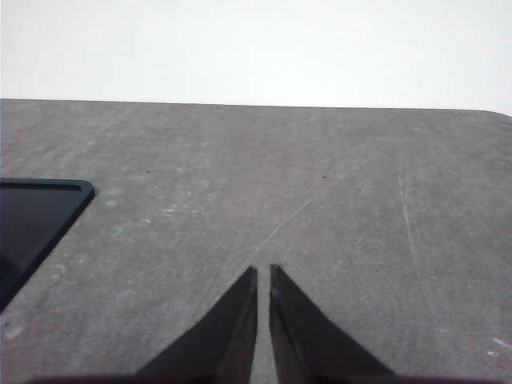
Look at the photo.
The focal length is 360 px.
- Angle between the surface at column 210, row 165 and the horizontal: 0 deg
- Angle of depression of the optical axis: 31 deg
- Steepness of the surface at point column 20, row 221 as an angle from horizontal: 1 deg
